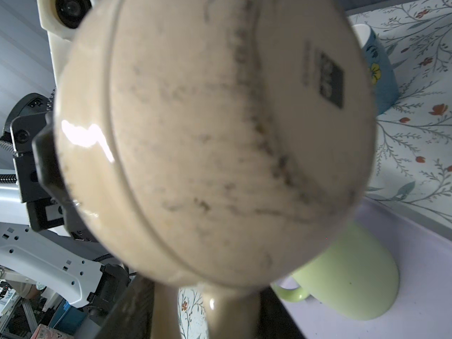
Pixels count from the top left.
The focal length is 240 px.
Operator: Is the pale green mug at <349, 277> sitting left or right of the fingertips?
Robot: right
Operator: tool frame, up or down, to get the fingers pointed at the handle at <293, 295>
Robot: down
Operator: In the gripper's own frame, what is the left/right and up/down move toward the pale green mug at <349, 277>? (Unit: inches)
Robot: 5.0 right and 3.7 down
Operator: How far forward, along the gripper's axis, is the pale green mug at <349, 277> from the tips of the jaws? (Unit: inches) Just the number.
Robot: 2.6
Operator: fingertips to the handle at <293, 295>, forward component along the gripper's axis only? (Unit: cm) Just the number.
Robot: 10.5
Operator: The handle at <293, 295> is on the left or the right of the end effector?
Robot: right
